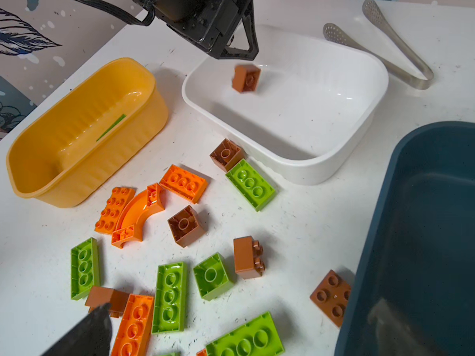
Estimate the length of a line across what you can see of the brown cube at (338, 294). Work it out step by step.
Physical size ≈ 3.1 cm
Edges: (323, 311), (348, 284)
Size in pixels = √((348 − 323)² + (311 − 284)²) = 37 px
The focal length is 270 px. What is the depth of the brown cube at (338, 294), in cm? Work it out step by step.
Depth = focal length × physical size / size in pixels = 270 × 3.1 / 37 = 22.6 cm
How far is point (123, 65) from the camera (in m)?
0.47
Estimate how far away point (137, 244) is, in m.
0.34
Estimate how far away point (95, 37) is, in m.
0.71
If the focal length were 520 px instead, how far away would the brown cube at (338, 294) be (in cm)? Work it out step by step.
Depth = focal length × physical size / size in pixels = 520 × 3.1 / 37 = 43.6 cm
